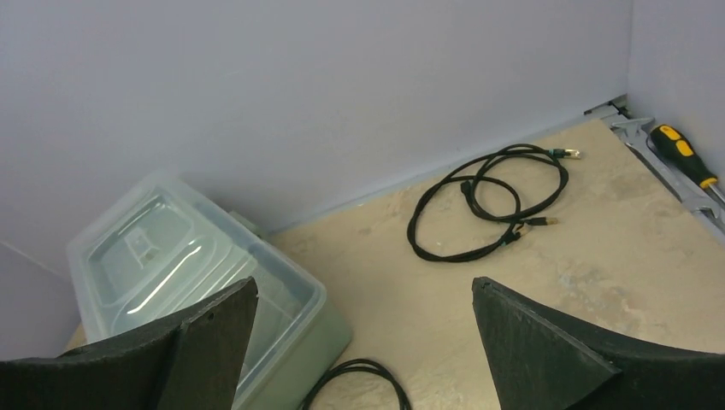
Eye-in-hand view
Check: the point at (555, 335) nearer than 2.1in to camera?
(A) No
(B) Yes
A

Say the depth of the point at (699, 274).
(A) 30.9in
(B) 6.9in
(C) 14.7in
C

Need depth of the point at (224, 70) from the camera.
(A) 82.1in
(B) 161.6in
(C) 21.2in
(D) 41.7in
C

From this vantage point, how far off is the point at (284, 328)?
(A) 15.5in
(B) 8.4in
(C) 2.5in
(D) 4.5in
A

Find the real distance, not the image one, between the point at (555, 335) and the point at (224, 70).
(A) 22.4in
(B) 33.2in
A

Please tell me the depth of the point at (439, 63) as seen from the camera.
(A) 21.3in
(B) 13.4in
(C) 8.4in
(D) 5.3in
A

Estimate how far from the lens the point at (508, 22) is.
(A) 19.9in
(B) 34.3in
A

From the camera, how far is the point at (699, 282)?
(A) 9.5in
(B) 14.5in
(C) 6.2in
B

